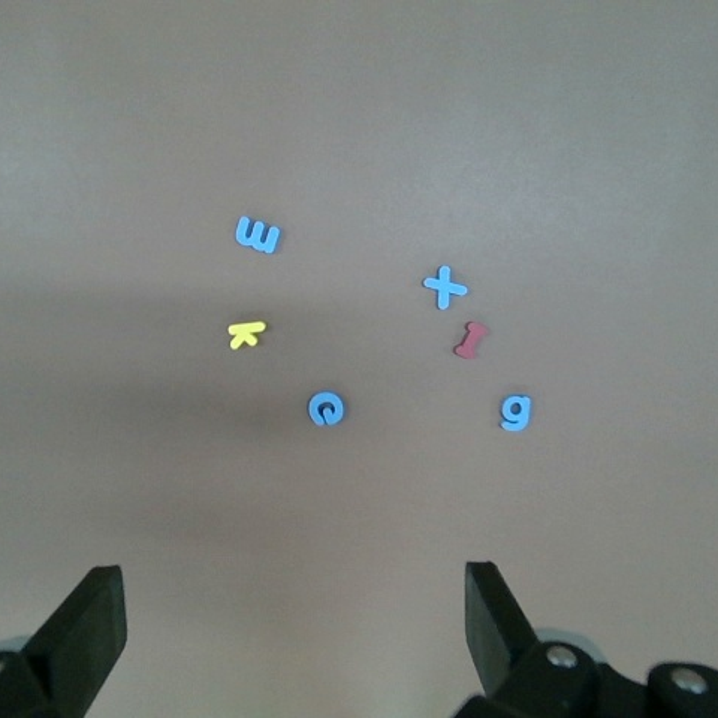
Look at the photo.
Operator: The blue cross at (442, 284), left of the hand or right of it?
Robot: Right.
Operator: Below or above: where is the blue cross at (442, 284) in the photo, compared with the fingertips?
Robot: Above.
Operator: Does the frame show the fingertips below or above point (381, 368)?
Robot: Below.
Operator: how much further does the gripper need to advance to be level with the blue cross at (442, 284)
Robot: 34.8 centimeters.
